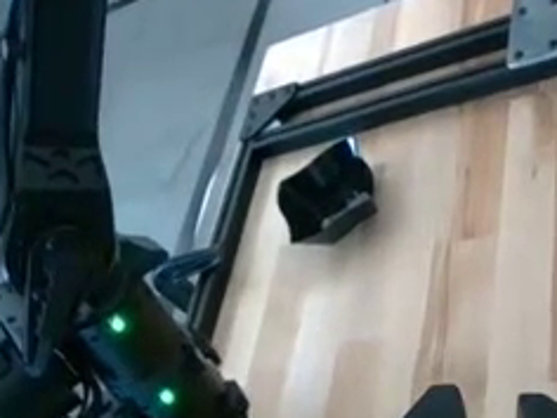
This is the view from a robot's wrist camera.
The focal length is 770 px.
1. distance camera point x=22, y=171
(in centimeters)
Close to 40.6 centimeters.
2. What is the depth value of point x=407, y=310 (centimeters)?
About 57.7 centimeters.
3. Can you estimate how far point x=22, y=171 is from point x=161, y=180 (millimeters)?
Just about 2272 millimeters.
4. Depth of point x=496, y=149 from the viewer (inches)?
Estimated at 24.2 inches.
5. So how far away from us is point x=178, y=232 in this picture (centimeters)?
241.5 centimeters from the camera.
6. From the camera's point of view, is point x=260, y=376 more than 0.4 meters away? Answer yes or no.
Yes.
